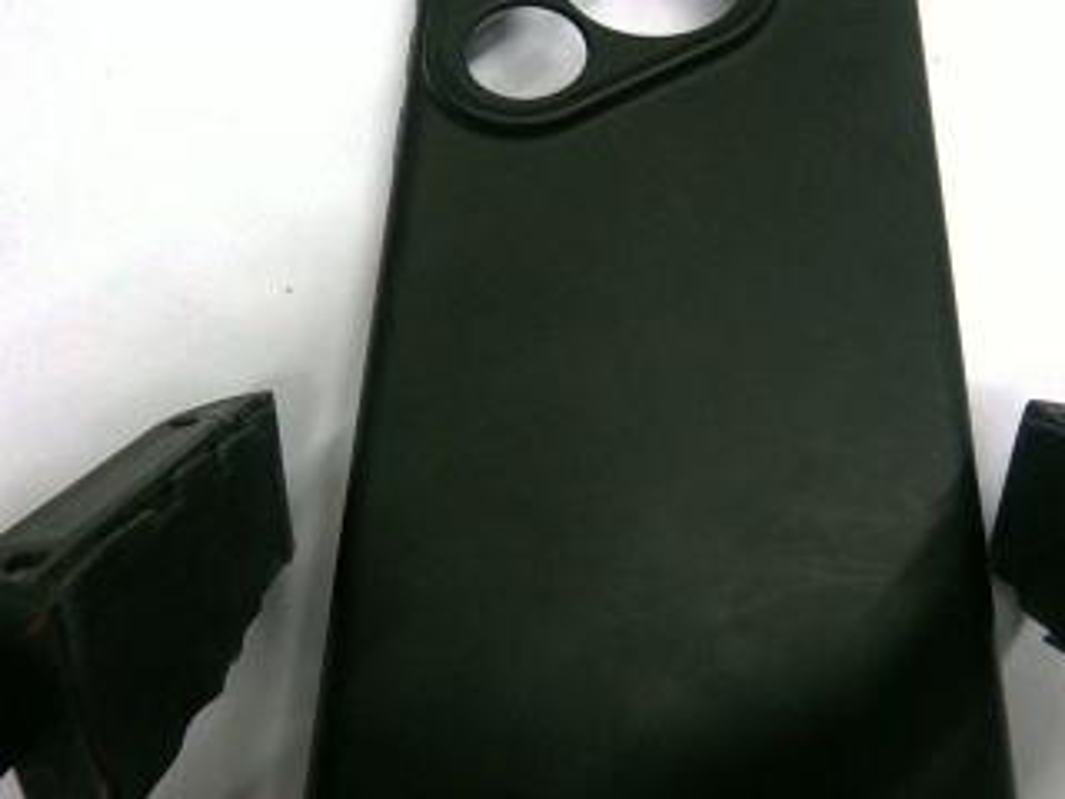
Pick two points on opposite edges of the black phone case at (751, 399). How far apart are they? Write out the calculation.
True span ≈ 7.3 cm
Endpoints: (364, 399), (963, 399)
Span in the image = 963 − 364 = 599 px
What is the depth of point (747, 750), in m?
0.076
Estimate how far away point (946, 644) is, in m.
0.078
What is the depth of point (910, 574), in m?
0.080
